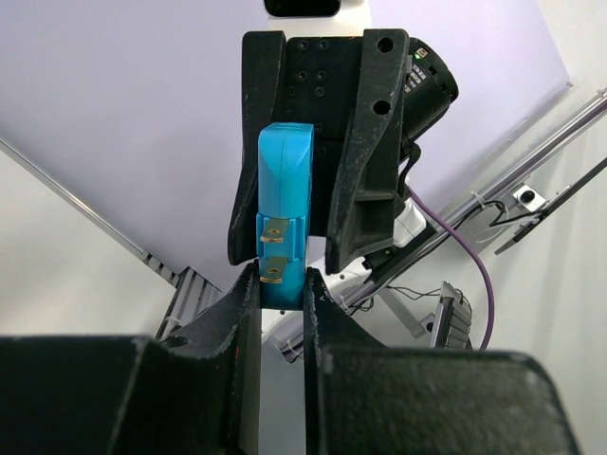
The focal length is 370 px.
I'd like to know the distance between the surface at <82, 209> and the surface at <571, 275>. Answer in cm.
about 114.5 cm
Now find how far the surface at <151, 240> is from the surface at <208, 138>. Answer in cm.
about 24.2 cm
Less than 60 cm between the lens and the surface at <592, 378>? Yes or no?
no
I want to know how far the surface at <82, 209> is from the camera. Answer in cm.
about 67.2 cm
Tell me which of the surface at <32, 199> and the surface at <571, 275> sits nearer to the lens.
the surface at <32, 199>
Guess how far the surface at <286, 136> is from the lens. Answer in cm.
about 11.6 cm
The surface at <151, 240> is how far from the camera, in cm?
about 75.5 cm
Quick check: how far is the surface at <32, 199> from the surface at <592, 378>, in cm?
about 147.7 cm
